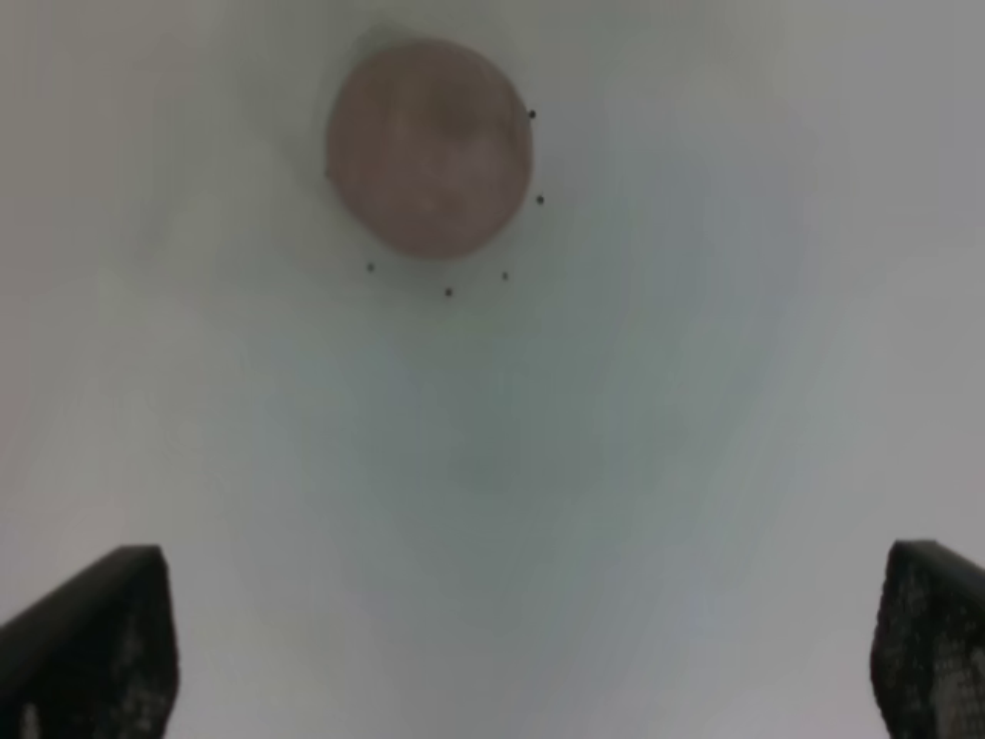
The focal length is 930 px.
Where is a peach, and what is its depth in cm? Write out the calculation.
Position in the image: (428, 147)
Opposite edges: (352, 68), (507, 223)
Size in pixels = √((507 − 352)² + (223 − 68)²) = 219 px
Real size ≈ 7.1 cm
Distance from the camera = focal length × real size ÷ size in pixels = 930 × 7.1 ÷ 219 = 30.2 cm
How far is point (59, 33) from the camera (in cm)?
34.6
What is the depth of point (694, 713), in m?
0.306
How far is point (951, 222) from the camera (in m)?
0.336
